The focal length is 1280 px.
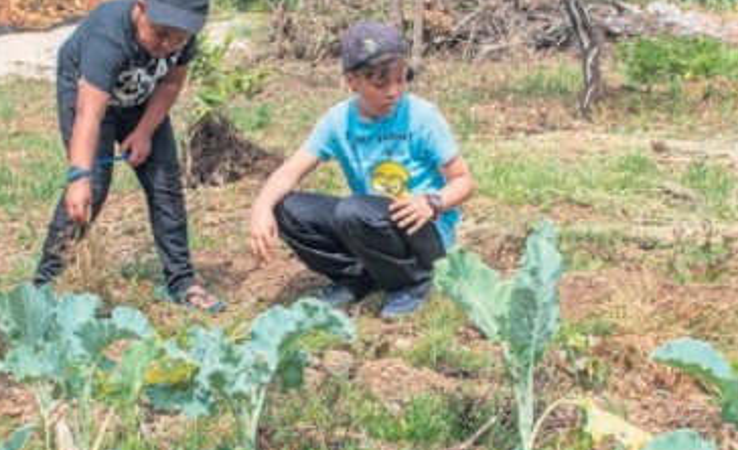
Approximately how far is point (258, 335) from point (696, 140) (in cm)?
607

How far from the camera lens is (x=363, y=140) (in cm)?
420

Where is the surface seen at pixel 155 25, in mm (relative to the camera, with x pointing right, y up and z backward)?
(-674, 629, -3984)

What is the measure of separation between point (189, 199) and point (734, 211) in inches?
101

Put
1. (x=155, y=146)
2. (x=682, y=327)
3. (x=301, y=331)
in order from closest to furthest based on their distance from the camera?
1. (x=301, y=331)
2. (x=682, y=327)
3. (x=155, y=146)

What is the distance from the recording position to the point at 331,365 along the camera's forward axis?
3478mm

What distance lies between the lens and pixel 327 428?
2.97 meters

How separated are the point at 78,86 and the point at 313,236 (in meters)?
0.99

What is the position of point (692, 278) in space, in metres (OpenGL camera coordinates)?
(1.11, -0.18, -4.46)

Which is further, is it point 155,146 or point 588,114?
point 588,114

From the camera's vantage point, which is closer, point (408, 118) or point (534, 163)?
point (408, 118)

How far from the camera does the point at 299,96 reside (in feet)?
36.5

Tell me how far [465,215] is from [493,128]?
134 inches

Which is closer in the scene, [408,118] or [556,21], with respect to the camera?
[408,118]

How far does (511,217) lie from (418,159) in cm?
141

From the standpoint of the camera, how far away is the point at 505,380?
3.36 meters

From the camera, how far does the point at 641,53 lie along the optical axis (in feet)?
33.4

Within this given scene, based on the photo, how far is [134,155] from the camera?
445 centimetres

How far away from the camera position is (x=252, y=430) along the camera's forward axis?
256cm

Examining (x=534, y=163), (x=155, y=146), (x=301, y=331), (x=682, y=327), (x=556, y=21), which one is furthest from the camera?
(x=556, y=21)

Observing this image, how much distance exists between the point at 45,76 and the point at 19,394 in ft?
38.7

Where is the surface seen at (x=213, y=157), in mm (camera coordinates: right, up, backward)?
(-819, 358, -6730)

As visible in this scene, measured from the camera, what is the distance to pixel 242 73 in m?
6.99
